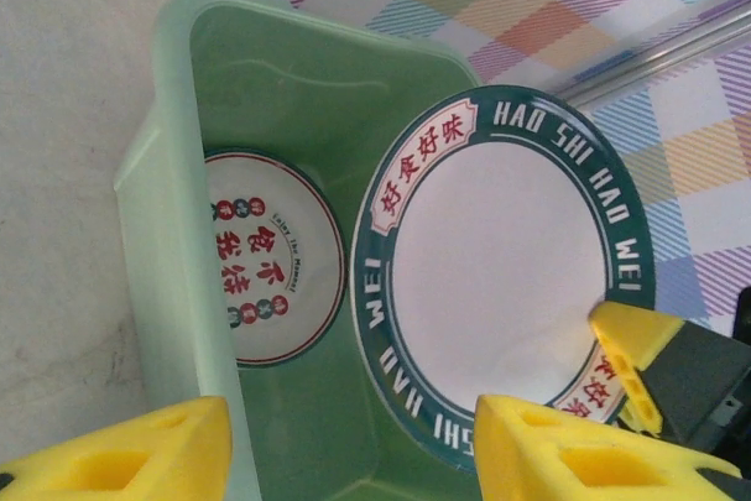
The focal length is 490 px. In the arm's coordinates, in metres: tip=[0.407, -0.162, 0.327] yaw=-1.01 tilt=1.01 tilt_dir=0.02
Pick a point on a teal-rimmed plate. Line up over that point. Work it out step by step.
Teal-rimmed plate: pixel (505, 274)
Going straight down, the gripper lands at: (54, 421)
Offset right in the picture ≈ 0.149 m
Offset up in the picture ≈ 0.070 m
Picture right, in the arm's axes = (cos(yaw), sin(yaw)) = (cos(-1.01), sin(-1.01)) = (0.532, -0.847)
Picture up, in the arm's axes = (-sin(yaw), cos(yaw)) = (0.847, 0.532)
Move = offset right × picture right + offset up × picture up = 0.149 × (0.532, -0.847) + 0.070 × (0.847, 0.532) = (0.139, -0.089) m
New position = tip + move = (0.407, -0.162) + (0.139, -0.089) = (0.546, -0.251) m
Distance to move = √(0.139² + (-0.089)²) = 0.165 m
Lined up to begin with (within 0.02 m)? 0.165 ≥ 0.02, so no
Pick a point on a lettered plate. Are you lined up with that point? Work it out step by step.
Lettered plate: pixel (269, 259)
Going straight down, the gripper lands at: (54, 421)
Offset right in the picture ≈ 0.131 m
Offset up in the picture ≈ 0.128 m
Picture right, in the arm's axes = (cos(yaw), sin(yaw)) = (cos(-1.01), sin(-1.01)) = (0.532, -0.847)
Picture up, in the arm's axes = (-sin(yaw), cos(yaw)) = (0.847, 0.532)
Move = offset right × picture right + offset up × picture up = 0.131 × (0.532, -0.847) + 0.128 × (0.847, 0.532) = (0.178, -0.043) m
New position = tip + move = (0.407, -0.162) + (0.178, -0.043) = (0.585, -0.205) m
Distance to move = √(0.178² + (-0.043)²) = 0.183 m
Lined up (within 0.02 m)? 0.183 ≥ 0.02, so no
